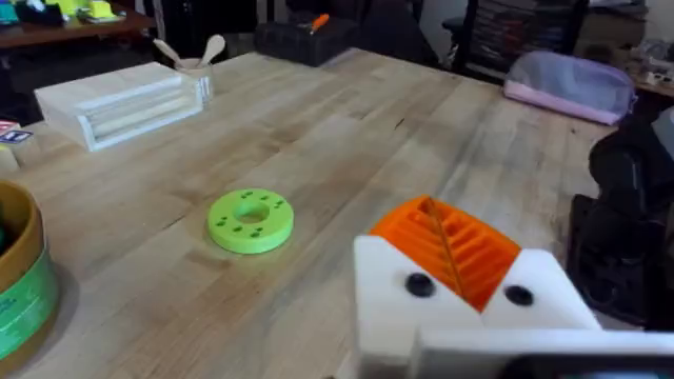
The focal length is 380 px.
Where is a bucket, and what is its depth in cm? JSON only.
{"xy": [21, 278], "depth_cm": 24.4}
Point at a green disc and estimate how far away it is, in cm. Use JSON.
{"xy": [251, 220], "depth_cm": 41.5}
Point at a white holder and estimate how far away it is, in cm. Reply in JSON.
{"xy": [463, 306], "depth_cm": 10.3}
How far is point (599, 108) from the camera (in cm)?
73.8
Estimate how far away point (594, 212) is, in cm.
40.4
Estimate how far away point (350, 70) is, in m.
0.864
